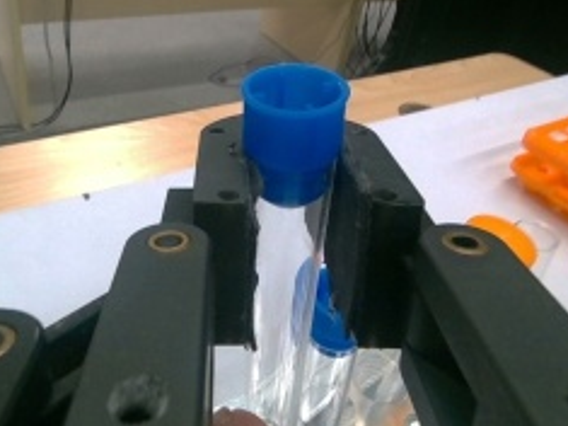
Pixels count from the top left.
What distance separates the blue cap at pixel x=296, y=93 from the camera in mm?
106

If you measured the blue cap at pixel x=296, y=93 with a tape, what would you get along its longest side in mm?
28

To grasp the blue cap at pixel x=296, y=93, what opening width is needed in mm?
18

